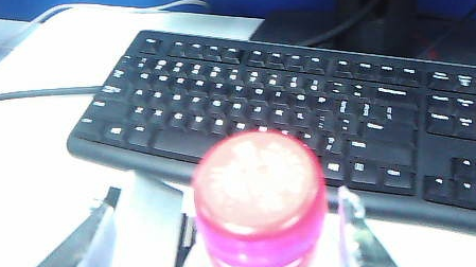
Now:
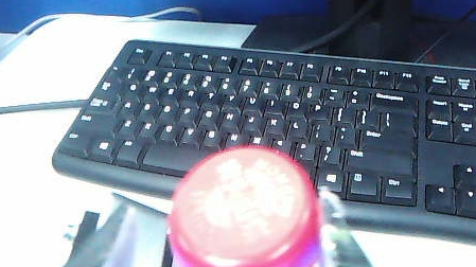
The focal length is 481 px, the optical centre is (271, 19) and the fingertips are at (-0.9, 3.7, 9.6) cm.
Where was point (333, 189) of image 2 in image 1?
[335, 177]
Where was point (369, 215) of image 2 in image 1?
[369, 203]
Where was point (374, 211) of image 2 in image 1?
[374, 199]
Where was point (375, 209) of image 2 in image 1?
[375, 197]
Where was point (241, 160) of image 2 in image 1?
[255, 142]
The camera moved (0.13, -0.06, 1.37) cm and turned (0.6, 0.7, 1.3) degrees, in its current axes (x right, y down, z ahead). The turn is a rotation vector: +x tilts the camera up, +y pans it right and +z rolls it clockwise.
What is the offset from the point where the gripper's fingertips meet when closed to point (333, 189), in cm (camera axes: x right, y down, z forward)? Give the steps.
In image 1: (335, 177)
Lens distortion: small
Corrected for the turn = (335, 177) rotated by (-0.6, -0.7, -1.3) degrees = (333, 181)
Parallax in y = 181 - 189 = -8 px, too small to triangulate
Depth: about 34.5 cm
Right of the camera = (x - centre x) * depth / focal length = (333 - 271) * 34.5 / 481 = 4.4 cm
Down from the camera = (y - centre y) * depth / focal length = (189 - 19) * 34.5 / 481 = 12.2 cm
From the fingertips = (right, down, depth) - fingertips = (4.4, 12.2, 34.5) - (-0.9, 3.7, 9.6) = (5.3, 8.5, 24.9) cm
Would closing now pinch that exact spot? no
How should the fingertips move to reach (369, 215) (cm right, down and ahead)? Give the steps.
In image 1: (369, 203)
Lens distortion: small
Corrected for the turn = (369, 203) rotated by (-0.6, -0.7, -1.3) degrees = (367, 206)
Parallax in y = 206 - 215 = -9 px, too small to triangulate
Depth: about 33.4 cm
Right of the camera = (x - centre x) * depth / focal length = (369 - 271) * 33.4 / 481 = 6.8 cm
Down from the camera = (y - centre y) * depth / focal length = (215 - 19) * 33.4 / 481 = 13.6 cm
From the fingertips = (right, down, depth) - fingertips = (6.8, 13.6, 33.4) - (-0.9, 3.7, 9.6) = (7.7, 9.9, 23.8) cm
Would closing now pinch that exact spot? no
